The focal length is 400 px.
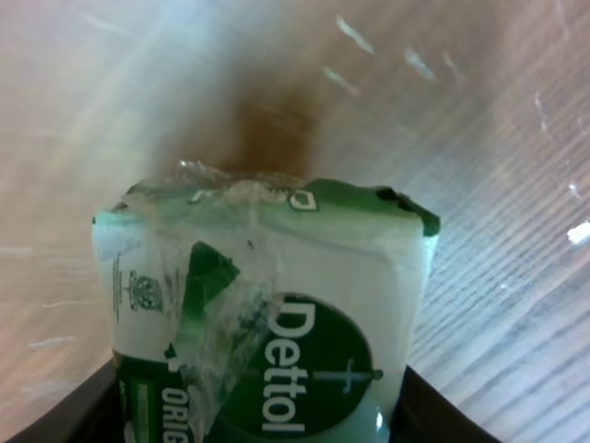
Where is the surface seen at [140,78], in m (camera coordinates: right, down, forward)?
(-0.038, -0.035, 0.094)

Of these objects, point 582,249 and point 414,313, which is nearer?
point 414,313

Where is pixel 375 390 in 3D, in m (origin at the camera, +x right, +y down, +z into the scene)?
(0.013, 0.028, 0.067)

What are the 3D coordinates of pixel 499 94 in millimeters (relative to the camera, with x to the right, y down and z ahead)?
(50, -31, 103)

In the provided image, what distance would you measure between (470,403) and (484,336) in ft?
0.088

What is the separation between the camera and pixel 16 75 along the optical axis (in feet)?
0.301

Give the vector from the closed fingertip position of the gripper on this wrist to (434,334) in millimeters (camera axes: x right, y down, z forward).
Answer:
(53, 0, 34)

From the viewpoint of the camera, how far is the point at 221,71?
0.096m

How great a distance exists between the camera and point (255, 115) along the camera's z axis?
100mm

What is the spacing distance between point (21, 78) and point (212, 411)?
0.091 meters

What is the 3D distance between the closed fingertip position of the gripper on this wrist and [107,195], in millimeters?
59

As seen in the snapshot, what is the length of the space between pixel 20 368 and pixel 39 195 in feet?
0.208

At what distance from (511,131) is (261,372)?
87 millimetres

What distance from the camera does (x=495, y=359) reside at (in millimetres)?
133

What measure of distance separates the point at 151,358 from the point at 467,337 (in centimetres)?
10.2

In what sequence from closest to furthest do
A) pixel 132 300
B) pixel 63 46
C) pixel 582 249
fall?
pixel 132 300 → pixel 63 46 → pixel 582 249

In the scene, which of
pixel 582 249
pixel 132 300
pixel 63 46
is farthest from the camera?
pixel 582 249

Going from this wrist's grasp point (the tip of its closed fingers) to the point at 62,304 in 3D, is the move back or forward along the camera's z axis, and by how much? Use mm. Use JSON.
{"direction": "forward", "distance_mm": 21}

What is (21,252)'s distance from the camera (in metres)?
0.109

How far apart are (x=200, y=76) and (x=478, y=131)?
0.071 m

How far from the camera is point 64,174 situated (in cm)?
10.1

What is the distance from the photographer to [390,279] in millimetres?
62

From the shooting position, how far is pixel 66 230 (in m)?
0.107

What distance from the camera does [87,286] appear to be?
114 millimetres

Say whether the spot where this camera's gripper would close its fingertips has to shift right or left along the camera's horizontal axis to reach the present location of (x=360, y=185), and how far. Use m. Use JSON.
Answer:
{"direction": "right", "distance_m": 0.027}

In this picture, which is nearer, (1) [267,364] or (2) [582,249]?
(1) [267,364]

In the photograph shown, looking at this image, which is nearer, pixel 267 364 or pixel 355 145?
pixel 267 364
